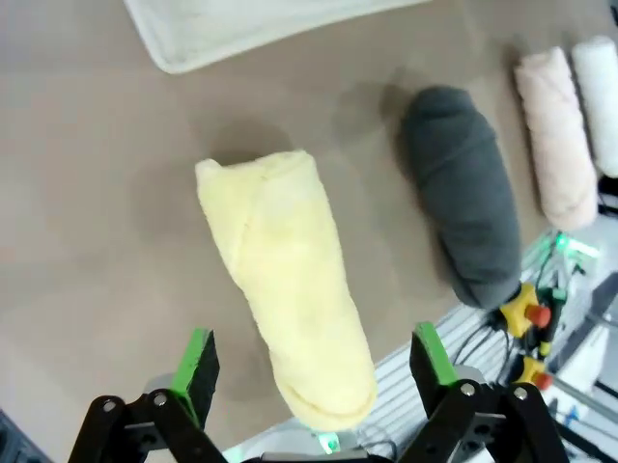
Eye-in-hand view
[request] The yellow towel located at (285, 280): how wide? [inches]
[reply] 2.7
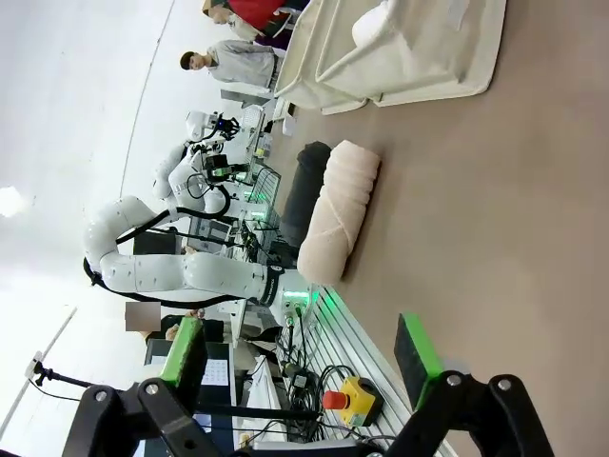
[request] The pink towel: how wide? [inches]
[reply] 3.1
